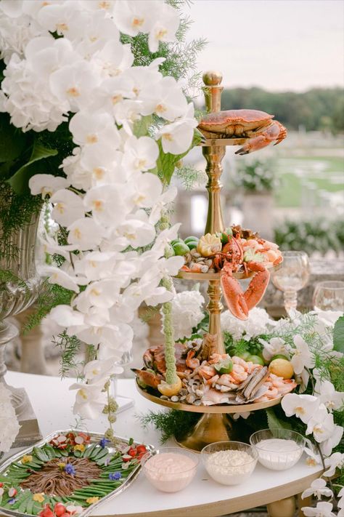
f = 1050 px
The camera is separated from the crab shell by 226 centimetres.
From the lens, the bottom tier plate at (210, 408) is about 232 centimetres away.
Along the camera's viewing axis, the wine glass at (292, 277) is 297 centimetres out.
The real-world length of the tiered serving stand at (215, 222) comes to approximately 87 centimetres.
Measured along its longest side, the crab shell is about 16 centimetres.
